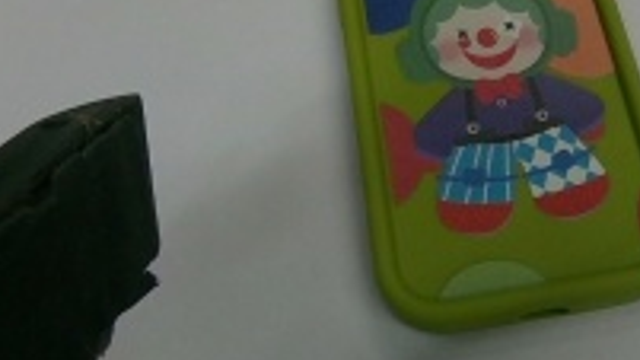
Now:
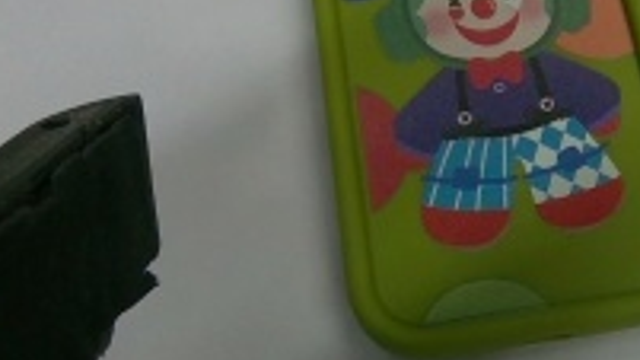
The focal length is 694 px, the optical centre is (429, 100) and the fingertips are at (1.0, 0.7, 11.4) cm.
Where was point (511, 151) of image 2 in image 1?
[513, 155]
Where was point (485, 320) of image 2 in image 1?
[492, 294]
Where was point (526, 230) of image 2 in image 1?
[526, 219]
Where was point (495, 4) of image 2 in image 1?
[497, 35]
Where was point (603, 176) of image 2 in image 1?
[591, 174]
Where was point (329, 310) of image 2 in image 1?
[357, 295]
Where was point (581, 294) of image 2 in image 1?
[573, 271]
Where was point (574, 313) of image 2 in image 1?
[568, 287]
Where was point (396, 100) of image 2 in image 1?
[414, 114]
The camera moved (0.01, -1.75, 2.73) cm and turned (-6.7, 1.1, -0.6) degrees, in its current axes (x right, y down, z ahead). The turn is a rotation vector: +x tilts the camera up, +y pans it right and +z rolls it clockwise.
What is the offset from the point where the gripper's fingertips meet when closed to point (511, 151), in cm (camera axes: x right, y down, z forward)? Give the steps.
In image 1: (513, 155)
Lens distortion: small
Without the rotation = (513, 155) rotated by (6.7, -1.1, 0.6) degrees = (499, 74)
Disparity in y = 74 - 151 = -77 px
Pixels from centre = 74 - 100 = -26 px
Depth = (focal length × move down - pixels from centre × move ahead) / disparity = (694 × (-1.75) - (-26) × 2.73) / (-77) = (-1214.5 - (-70.98)) / (-77) = -1143.52 / (-77) = 14.9 cm
Right of the camera = (x - centre x) × depth / focal length = (511 - 429) × 14.9 / 694 = 1.8 cm
Down from the camera = (y - centre y) × depth / focal length = (151 - 100) × 14.9 / 694 = 1.1 cm
From the fingertips = (right, down, depth) - fingertips = (1.8, 1.1, 14.9) - (1.0, 0.7, 11.4) = (0.8, 0.4, 3.5) cm
Between the fingers? no
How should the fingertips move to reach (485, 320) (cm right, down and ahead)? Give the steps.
In image 1: (492, 294)
Lens distortion: small
Without the rotation = (492, 294) rotated by (6.7, -1.1, 0.6) degrees = (476, 209)
Disparity in y = 209 - 320 = -111 px
Pixels from centre = 209 - 100 = 109 px
Depth = (focal length × move down - pixels from centre × move ahead) / disparity = (694 × (-1.75) - 109 × 2.73) / (-111) = (-1214.5 - 297.57) / (-111) = -1512.07 / (-111) = 13.6 cm
Right of the camera = (x - centre x) × depth / focal length = (485 - 429) × 13.6 / 694 = 1.1 cm
Down from the camera = (y - centre y) × depth / focal length = (320 - 100) × 13.6 / 694 = 4.3 cm
From the fingertips = (right, down, depth) - fingertips = (1.1, 4.3, 13.6) - (1.0, 0.7, 11.4) = (0.1, 3.6, 2.2) cm
Between the fingers? no
